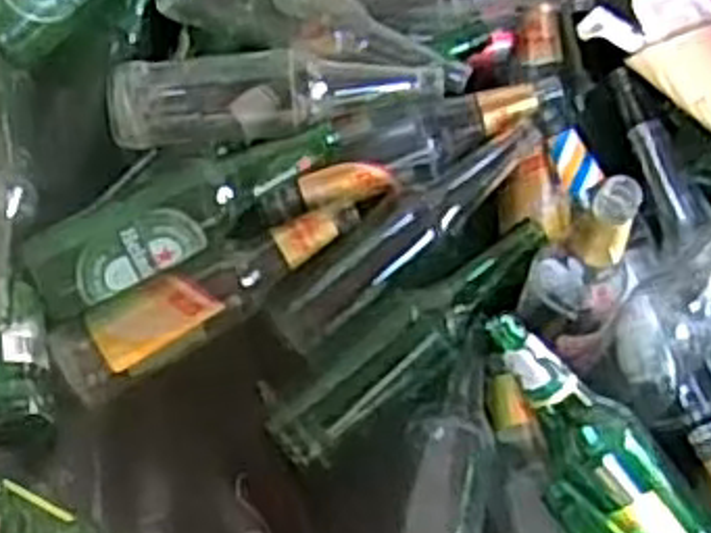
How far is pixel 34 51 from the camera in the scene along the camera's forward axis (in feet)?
3.02

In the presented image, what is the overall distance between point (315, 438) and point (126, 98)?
30.0 centimetres

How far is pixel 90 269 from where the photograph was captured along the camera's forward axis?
847 mm

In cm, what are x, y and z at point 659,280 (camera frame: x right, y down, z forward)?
(22.9, 0.9, 90.4)

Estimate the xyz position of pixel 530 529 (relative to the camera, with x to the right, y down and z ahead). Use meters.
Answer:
(0.126, 0.191, 0.871)

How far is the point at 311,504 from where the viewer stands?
2.918ft

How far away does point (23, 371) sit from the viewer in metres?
0.87

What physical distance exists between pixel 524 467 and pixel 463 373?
0.268 feet

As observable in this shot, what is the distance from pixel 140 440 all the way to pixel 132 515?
0.191 feet

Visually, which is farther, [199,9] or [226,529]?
[199,9]

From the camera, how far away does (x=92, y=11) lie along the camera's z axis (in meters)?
0.93

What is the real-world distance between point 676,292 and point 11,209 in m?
0.51

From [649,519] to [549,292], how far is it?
170mm

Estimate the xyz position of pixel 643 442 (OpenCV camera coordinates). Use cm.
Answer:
(20.2, 12.3, 85.0)

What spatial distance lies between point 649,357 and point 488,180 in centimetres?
18.2

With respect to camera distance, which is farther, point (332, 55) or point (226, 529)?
point (332, 55)

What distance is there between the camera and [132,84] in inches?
34.83

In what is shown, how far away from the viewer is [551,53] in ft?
3.20

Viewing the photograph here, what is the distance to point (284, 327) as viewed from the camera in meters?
0.91

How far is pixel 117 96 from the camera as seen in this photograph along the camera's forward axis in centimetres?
89.4
